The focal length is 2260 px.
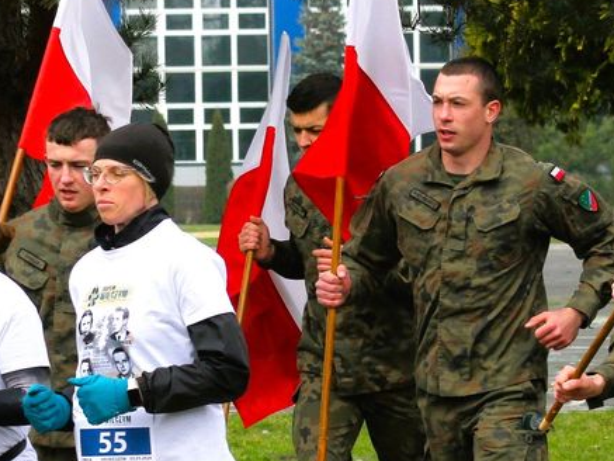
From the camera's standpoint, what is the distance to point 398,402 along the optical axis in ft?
26.9

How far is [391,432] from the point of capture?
8.26 m

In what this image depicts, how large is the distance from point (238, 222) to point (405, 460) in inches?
60.2

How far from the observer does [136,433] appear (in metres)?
5.65

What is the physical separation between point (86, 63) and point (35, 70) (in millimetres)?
1783

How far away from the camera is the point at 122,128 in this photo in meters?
5.89

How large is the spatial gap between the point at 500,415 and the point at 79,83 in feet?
6.69

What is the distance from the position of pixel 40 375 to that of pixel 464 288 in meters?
1.87

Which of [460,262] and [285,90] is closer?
[460,262]

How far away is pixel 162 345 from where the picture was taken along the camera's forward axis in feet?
18.8

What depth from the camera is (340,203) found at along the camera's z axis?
7.97 metres

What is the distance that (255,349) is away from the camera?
9275 mm

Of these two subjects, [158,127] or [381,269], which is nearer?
[158,127]

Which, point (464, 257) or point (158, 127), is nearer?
point (158, 127)

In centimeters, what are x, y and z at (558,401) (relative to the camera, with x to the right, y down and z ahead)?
(71, 48, 641)

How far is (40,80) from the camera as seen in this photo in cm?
822

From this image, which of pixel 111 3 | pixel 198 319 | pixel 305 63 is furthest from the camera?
pixel 305 63

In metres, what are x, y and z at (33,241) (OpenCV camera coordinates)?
(-0.93, 0.04, 7.75)

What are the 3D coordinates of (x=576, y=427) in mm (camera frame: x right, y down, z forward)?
(2180, 1594, 18220)

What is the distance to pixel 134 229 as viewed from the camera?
19.2ft

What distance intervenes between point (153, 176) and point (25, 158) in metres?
3.87

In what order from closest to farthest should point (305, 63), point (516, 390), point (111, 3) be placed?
point (516, 390), point (111, 3), point (305, 63)

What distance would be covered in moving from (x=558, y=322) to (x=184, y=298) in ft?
5.77
